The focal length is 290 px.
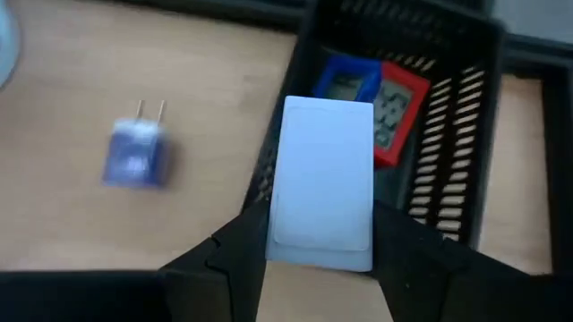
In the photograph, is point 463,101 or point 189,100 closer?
point 463,101

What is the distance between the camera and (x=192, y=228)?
179mm

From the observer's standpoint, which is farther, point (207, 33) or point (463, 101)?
point (207, 33)

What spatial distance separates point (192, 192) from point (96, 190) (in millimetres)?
56

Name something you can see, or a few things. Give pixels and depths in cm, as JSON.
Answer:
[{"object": "small blue plug", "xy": [134, 154], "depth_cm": 15.5}, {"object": "flat white block", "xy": [327, 182], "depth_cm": 9.8}]

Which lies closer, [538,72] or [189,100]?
[189,100]

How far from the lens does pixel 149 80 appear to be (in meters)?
0.19

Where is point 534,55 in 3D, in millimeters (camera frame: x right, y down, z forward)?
(182, -78, 213)

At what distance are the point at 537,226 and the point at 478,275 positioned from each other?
0.699 ft

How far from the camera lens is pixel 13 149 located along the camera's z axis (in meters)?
0.17

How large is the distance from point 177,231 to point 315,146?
11.7 centimetres

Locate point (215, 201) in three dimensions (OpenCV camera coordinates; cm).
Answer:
(-4.5, 2.5, 18.4)

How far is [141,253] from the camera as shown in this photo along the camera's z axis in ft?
0.56

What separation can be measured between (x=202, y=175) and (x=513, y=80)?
25.0 centimetres

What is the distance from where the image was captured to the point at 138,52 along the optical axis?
0.638ft

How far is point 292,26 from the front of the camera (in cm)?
20.3

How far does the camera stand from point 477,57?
17.1cm

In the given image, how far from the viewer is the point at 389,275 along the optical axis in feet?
0.28
